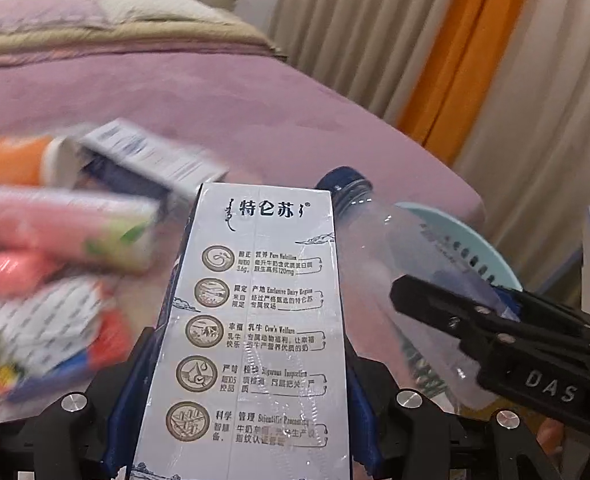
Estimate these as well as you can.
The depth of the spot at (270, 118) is 40.7 in.
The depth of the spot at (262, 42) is 67.7 in.
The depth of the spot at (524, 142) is 57.0 in.
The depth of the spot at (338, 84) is 84.8 in.
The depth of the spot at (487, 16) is 53.5 in.
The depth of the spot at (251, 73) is 54.7 in.
